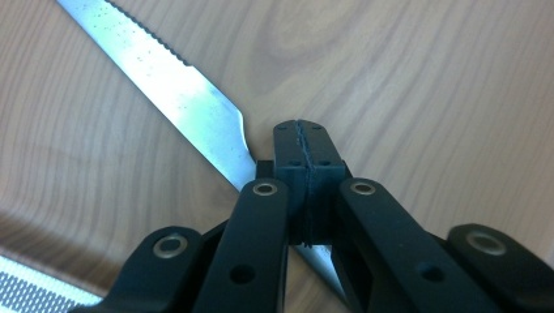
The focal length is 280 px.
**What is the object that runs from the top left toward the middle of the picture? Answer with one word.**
Knife

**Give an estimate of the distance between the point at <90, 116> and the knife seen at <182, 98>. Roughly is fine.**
About 3 cm

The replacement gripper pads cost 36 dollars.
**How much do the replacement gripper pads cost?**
The replacement gripper pads cost 36 dollars.

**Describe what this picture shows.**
A silver knife lies diagonally on a wooden surface with a visible grain. The black jaws of a gripper reach in from the bottom, over part of the knife. In the bottom left corner is part of a pale, metallic-looking object with a textured surface.

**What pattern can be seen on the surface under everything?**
Wavy wood grain

